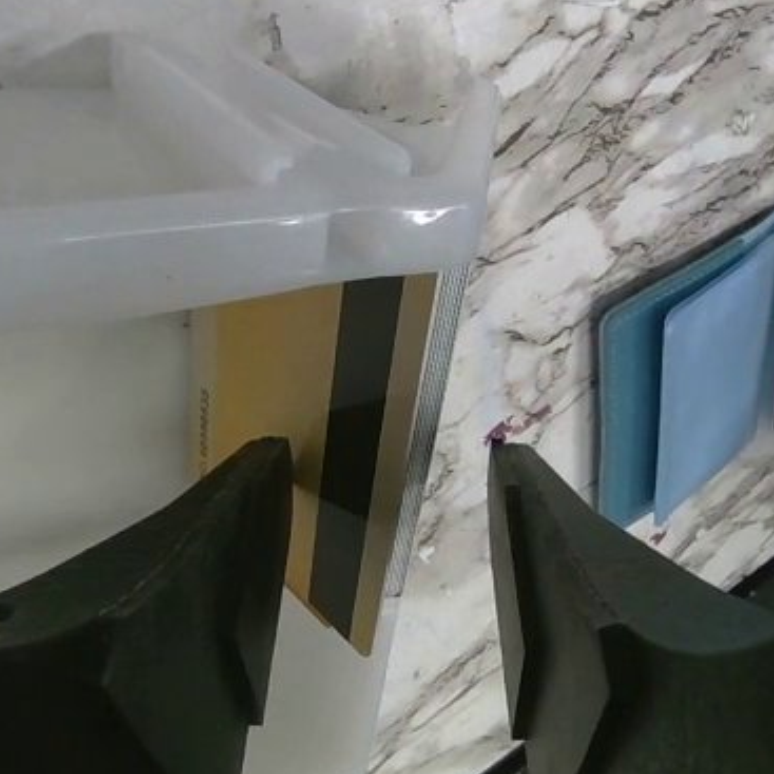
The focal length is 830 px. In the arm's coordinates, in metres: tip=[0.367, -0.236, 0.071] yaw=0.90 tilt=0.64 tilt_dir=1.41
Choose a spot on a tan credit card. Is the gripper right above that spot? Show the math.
Tan credit card: at (319, 365)
Where the gripper would land: (269, 334)
Offset right in the picture ≈ -0.012 m (measured in the arm's xy plane; from this camera angle, the point appears right of the landing spot)
Offset up in the picture ≈ 0.023 m (measured in the arm's xy plane; from this camera angle, the point appears below the landing spot)
Picture right, in the arm's axes = (cos(yaw), sin(yaw)) = (cos(0.90), sin(0.90)) = (0.622, 0.783)
Picture up, in the arm's axes = (-sin(yaw), cos(yaw)) = (-0.783, 0.622)
Move = offset right · picture right + offset up · picture up = -0.012 · (0.622, 0.783) + 0.023 · (-0.783, 0.622) = (-0.025, 0.005) m
New position = tip + move = (0.367, -0.236) + (-0.025, 0.005) = (0.342, -0.231) m
Length of the move = √((-0.025)² + 0.005²) = 0.025 m
Lined up (within 0.02 m)? 0.025 ≥ 0.02, so no
